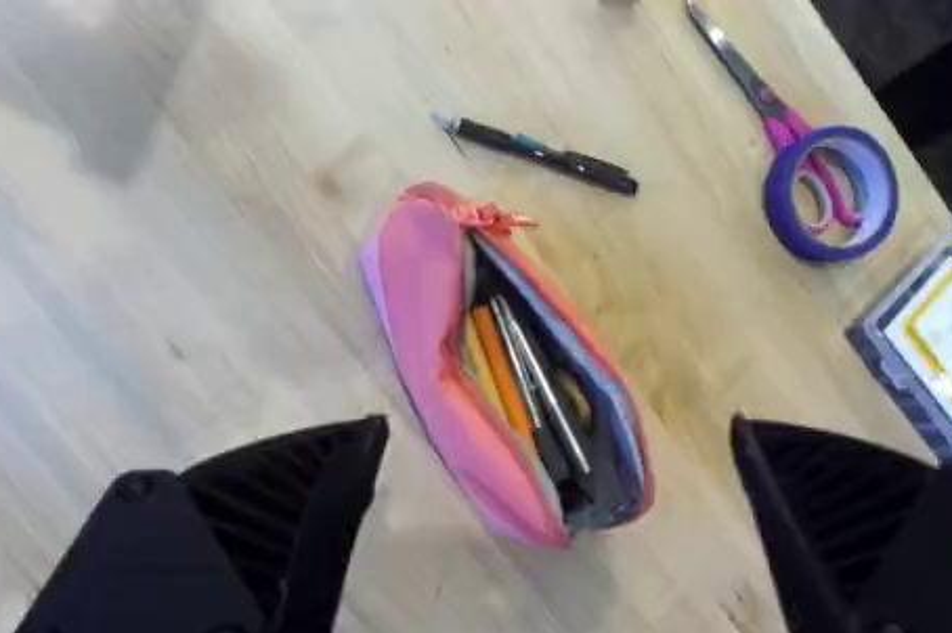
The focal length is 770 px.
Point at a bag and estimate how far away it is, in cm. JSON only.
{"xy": [443, 361], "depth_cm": 39.5}
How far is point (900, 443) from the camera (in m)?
0.58
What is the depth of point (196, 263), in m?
0.44
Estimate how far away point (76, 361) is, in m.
0.41
